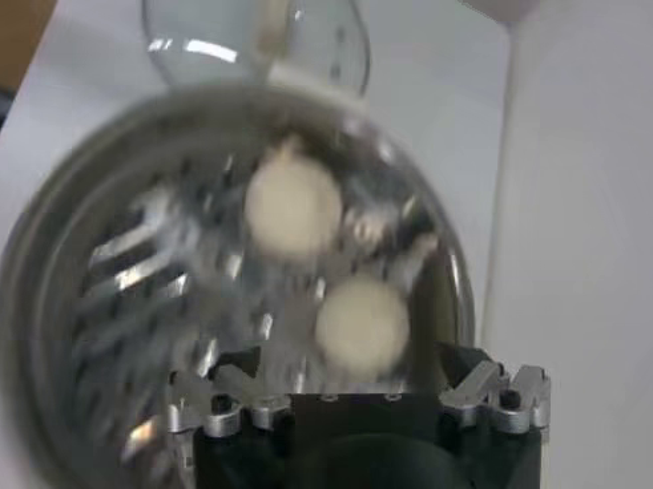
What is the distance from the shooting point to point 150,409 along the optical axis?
0.971 feet

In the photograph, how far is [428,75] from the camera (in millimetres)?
633

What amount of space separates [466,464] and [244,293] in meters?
0.232

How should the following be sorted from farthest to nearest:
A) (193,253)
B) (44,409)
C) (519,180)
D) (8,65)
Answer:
(8,65) > (519,180) > (193,253) > (44,409)

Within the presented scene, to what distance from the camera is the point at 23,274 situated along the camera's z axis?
237 millimetres

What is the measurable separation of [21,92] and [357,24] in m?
0.414

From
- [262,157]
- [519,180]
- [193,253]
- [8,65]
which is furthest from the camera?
[8,65]

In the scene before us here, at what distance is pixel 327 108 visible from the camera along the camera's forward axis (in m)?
0.316

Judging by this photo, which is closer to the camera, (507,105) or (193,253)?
(193,253)

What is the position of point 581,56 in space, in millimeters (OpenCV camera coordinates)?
(342, -251, 582)

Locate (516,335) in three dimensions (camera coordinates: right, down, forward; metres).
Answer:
(0.241, 0.116, 0.550)

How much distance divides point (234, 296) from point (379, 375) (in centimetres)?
12.7

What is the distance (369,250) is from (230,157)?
0.138 metres

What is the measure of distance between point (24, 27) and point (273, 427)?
1.394 meters

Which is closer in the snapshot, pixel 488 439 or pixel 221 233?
pixel 488 439

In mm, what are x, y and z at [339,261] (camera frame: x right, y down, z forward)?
(11, 14, 369)

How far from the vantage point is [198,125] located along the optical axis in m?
0.311

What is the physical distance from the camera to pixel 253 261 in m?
0.343

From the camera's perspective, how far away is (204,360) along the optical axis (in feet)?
1.034

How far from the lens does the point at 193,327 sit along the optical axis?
1.040ft

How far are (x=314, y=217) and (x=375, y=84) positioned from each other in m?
0.352

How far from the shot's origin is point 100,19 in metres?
0.490

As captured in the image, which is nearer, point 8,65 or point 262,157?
point 262,157
